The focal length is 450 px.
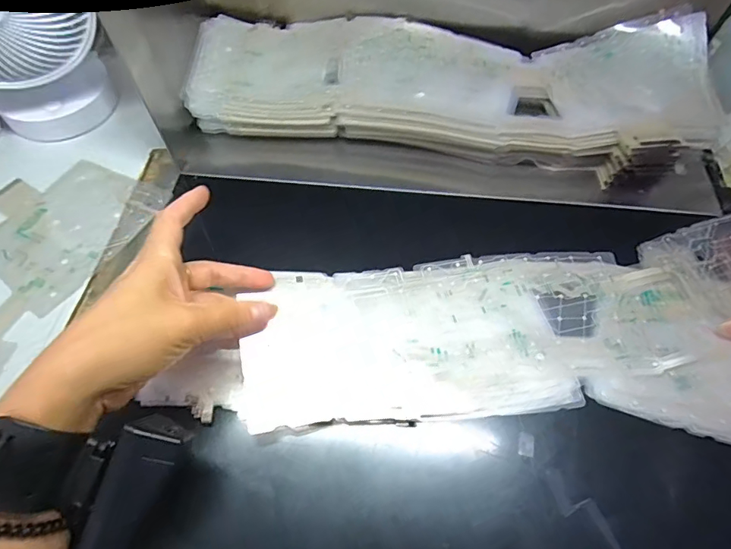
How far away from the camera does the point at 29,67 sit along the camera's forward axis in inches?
14.40

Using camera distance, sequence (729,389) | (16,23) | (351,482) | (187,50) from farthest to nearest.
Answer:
(187,50), (16,23), (729,389), (351,482)

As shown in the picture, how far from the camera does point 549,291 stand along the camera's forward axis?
342mm

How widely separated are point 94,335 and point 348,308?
0.158 meters

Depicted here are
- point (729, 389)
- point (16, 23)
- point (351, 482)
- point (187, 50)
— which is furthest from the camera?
point (187, 50)

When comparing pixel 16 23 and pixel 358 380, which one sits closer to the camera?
pixel 358 380

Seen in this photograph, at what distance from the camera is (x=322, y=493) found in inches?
10.67

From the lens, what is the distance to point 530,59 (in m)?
0.429

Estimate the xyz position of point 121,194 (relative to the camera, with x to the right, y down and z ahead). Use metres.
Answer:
(-0.210, -0.069, 0.391)

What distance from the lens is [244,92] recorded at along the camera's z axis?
1.332 ft

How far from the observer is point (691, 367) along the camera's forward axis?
12.13 inches

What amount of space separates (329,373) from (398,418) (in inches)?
2.10

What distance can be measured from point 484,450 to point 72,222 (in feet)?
1.189

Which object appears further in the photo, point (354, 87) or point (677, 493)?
point (354, 87)

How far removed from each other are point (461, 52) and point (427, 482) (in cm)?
36.8

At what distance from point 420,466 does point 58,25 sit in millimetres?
420

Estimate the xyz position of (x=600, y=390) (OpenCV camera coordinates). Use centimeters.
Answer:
(15.9, 7.8, 30.6)

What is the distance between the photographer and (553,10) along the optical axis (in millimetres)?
436

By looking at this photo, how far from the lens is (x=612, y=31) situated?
42.1 centimetres

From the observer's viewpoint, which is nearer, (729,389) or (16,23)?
(729,389)

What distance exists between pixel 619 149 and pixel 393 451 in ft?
1.002

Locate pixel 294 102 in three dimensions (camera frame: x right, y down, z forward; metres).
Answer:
(-0.063, -0.153, 0.403)

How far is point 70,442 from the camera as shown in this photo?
0.221 metres
